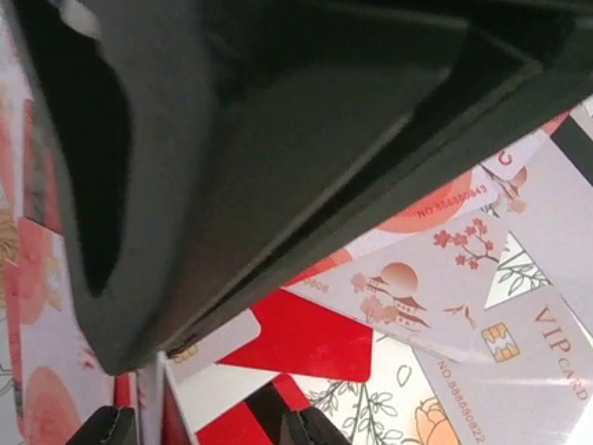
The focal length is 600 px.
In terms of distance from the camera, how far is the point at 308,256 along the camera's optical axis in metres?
0.084

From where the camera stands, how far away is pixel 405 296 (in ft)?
0.695

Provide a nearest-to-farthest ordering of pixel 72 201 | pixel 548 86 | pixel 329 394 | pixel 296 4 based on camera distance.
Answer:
pixel 296 4 < pixel 548 86 < pixel 72 201 < pixel 329 394

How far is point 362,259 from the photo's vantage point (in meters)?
0.215

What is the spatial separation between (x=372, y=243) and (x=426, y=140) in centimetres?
15.4

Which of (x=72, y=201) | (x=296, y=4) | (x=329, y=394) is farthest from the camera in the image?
(x=329, y=394)

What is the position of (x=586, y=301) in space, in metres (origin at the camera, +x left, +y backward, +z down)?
(-0.096, -0.219, 0.027)

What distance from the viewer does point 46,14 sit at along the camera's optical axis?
0.241 ft

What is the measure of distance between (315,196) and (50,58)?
0.044m

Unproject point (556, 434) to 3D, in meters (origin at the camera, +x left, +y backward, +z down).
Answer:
(-0.081, -0.203, 0.067)

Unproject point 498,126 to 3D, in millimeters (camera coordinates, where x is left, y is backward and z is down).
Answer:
(-21, -67, -10)

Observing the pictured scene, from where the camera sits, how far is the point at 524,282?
0.721 feet

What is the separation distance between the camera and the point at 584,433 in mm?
204

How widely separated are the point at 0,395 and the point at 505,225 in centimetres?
18.4

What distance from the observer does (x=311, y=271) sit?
0.691 feet

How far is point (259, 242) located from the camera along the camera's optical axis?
2.42 inches

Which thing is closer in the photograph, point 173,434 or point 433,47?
point 433,47

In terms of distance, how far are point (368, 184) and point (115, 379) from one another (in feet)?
0.211

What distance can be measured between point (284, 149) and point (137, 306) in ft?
0.130

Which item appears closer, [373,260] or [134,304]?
[134,304]

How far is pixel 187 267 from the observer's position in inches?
2.38
